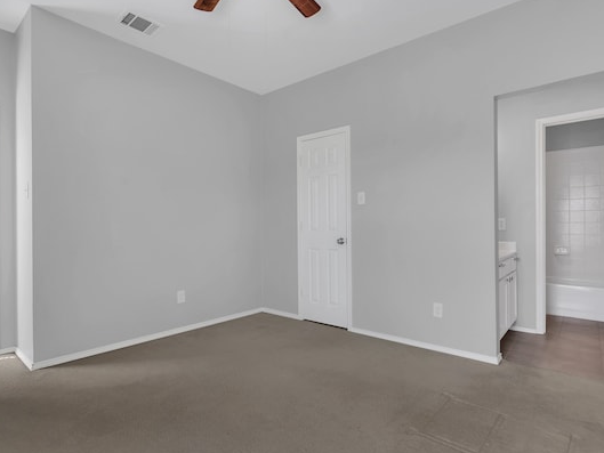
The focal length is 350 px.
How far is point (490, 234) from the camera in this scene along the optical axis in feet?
9.24

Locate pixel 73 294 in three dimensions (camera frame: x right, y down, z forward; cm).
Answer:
(-194, 59, 309)

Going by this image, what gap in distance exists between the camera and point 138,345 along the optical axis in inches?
135

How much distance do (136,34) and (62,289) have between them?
2.34 meters

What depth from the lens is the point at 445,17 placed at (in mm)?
2907

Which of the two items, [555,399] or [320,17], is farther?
[320,17]

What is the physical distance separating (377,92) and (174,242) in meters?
2.61

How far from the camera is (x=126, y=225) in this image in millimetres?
3426

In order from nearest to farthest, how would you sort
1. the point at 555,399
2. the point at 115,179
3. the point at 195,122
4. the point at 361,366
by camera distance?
the point at 555,399
the point at 361,366
the point at 115,179
the point at 195,122

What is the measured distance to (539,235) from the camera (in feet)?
11.7

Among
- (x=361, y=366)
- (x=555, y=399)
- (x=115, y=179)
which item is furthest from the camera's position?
(x=115, y=179)

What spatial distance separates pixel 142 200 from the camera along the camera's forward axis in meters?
3.54

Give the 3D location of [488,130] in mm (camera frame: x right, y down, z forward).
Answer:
(1526, -784, 2831)

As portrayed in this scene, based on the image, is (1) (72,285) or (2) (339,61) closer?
(1) (72,285)

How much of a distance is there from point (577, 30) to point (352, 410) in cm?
302

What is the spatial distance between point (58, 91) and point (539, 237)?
15.4 feet

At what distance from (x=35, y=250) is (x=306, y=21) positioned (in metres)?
2.89

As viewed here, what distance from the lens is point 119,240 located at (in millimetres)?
3383

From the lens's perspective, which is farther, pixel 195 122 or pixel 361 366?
pixel 195 122

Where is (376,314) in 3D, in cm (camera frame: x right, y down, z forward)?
(76, 89, 355)

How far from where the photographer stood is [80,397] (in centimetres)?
238

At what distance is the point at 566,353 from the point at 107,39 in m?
4.98

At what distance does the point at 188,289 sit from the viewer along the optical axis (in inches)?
153
